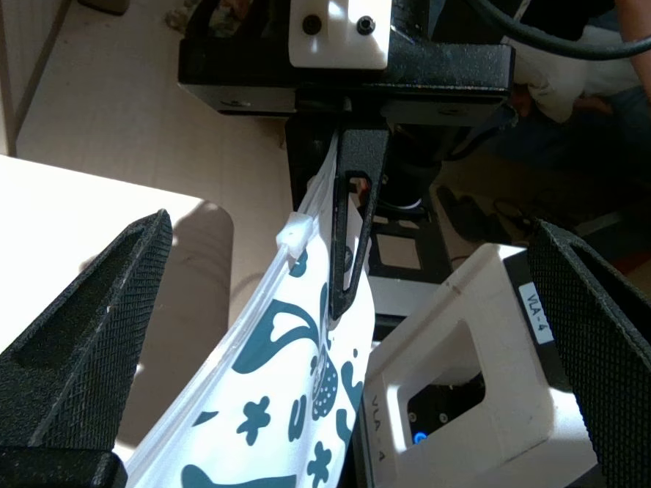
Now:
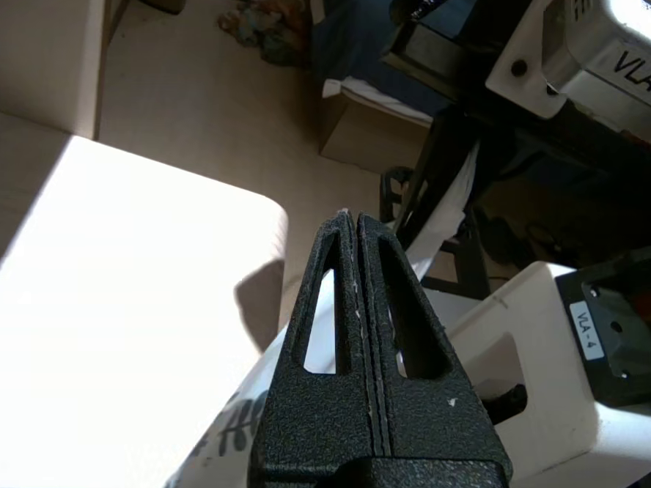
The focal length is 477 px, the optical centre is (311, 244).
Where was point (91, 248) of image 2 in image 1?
[10, 274]
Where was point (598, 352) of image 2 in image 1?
[548, 335]
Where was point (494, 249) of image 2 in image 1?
[464, 228]
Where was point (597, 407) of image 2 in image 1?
[551, 392]
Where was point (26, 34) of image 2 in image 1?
out of view
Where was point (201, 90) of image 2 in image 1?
[153, 92]
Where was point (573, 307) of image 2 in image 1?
[522, 289]
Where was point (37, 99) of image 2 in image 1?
out of view
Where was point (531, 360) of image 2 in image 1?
[486, 348]
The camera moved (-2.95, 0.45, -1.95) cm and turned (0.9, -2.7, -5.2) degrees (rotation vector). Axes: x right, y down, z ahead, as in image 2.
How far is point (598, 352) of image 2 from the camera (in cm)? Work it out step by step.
Match in image 1: (548, 335)
Lens distortion: small
With the camera's turn undone = (548, 335) rotated by (-0.9, 2.7, 5.2) degrees = (568, 368)
Parallax in x = 568 − 598 = -30 px
Pixels from centre = 568 − 311 = 257 px
Depth = (focal length × move right − pixels from centre × move ahead) ÷ parallax = (477 × (-2.95) − 257 × (-1.95)) ÷ (-30) = (-1407.15 − (-501.15)) ÷ (-30) = -906 ÷ (-30) = 30.2 cm
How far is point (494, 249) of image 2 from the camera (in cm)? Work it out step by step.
Match in image 1: (464, 228)
Lens distortion: small
With the camera's turn undone = (464, 228) rotated by (-0.9, 2.7, 5.2) degrees = (490, 250)
Parallax in x = 490 − 494 = -4 px, too small to triangulate
Depth ≈ 184.0 cm
